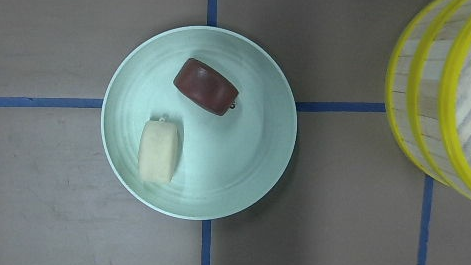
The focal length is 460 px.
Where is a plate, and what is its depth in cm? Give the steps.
Location: (250, 161)
Opposite edges: (101, 123), (296, 123)
Apparent size = 296 − 101 = 195 px
Actual size ≈ 19.9 cm
Depth = focal length × actual size / apparent size = 460 × 19.9 / 195 = 46.9 cm
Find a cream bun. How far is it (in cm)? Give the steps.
Location: (157, 151)
Opposite edges: (159, 120), (159, 184)
Apparent size = 184 − 120 = 64 px
Actual size ≈ 6.5 cm
Depth = focal length × actual size / apparent size = 460 × 6.5 / 64 = 46.7 cm
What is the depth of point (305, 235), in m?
0.51
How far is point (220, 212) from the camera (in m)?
0.48
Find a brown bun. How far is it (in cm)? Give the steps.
Location: (206, 86)
Opposite edges: (180, 70), (233, 105)
Apparent size = √((233 − 180)² + (105 − 70)²) = 64 px
Actual size ≈ 6.4 cm
Depth = focal length × actual size / apparent size = 460 × 6.4 / 64 = 46.0 cm
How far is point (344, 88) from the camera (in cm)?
49.1
